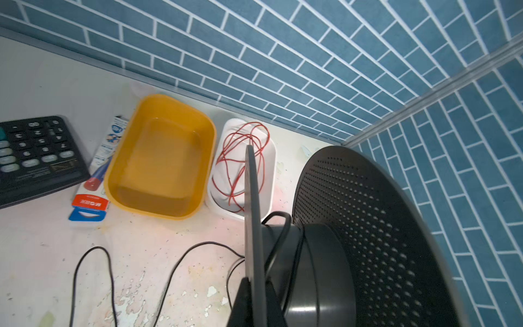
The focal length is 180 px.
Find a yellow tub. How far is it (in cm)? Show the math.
Position in the image: (157, 175)
Edge pixels: (143, 213), (189, 106)
Size in pixels = sqrt((189 - 143)**2 + (213 - 106)**2) = 116 px
Physical size ~ 23.9 cm
Distance = focal length * physical size / size in pixels = 180 * 23.9 / 116 = 37.1 cm
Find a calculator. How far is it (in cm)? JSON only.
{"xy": [42, 164], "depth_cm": 29.6}
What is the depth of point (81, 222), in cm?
31.4
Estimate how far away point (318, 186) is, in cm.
15.7
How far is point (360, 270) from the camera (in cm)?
10.4
